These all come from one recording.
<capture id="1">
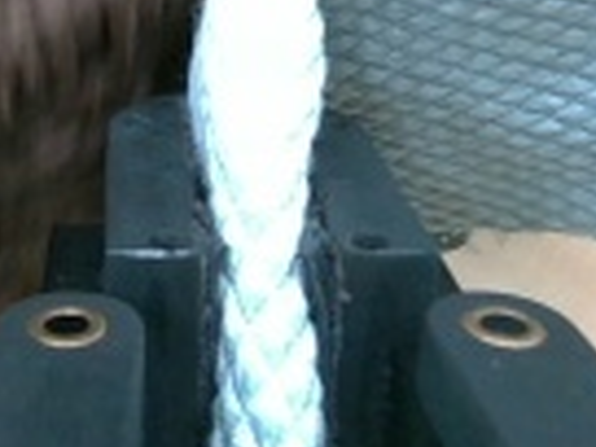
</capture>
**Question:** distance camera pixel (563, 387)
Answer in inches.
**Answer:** 2.7

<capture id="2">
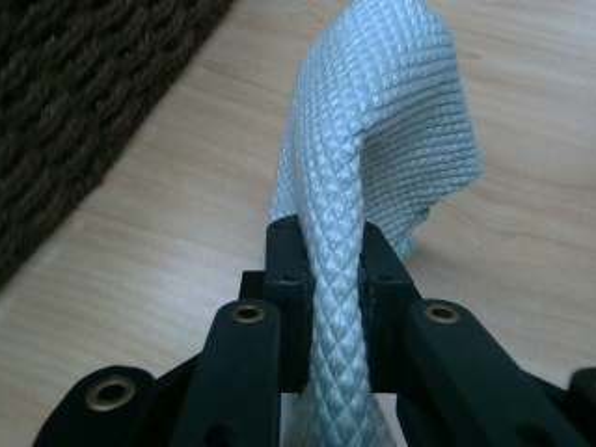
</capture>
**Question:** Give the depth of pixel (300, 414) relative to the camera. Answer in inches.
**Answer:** 3.2

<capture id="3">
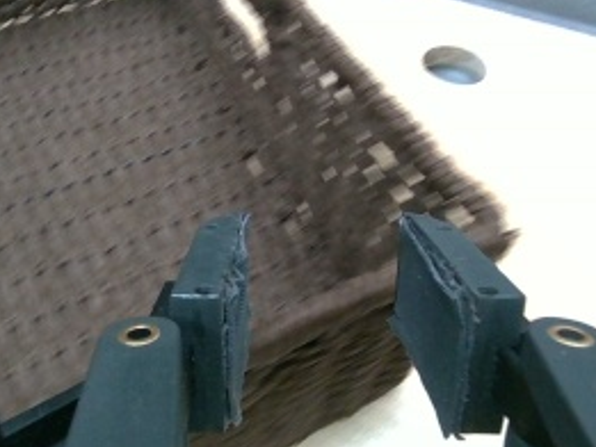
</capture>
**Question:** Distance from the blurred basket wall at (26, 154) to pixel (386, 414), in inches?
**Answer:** 10.0

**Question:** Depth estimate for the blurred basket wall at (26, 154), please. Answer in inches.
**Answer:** 11.8

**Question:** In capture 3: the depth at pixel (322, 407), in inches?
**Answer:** 7.7

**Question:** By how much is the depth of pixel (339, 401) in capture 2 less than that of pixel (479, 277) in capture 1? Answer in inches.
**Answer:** 5.8

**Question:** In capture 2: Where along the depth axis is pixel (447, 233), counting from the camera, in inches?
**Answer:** 7.0

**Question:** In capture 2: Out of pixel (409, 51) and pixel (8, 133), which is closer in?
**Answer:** pixel (409, 51)

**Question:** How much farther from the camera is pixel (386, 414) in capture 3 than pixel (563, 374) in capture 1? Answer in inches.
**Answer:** 5.9

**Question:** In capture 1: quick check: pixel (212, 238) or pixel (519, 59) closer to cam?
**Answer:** pixel (212, 238)

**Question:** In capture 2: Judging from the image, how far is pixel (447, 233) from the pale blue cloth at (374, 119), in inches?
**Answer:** 4.1

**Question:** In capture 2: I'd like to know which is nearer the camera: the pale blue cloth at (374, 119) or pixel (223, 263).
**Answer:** pale blue cloth at (374, 119)

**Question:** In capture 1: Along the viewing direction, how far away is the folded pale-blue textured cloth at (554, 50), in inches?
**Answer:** 4.2

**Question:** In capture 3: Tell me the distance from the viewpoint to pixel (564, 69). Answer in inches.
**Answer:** 14.4

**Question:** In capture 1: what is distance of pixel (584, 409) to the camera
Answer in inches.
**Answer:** 2.6

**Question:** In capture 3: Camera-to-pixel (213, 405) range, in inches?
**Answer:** 2.9

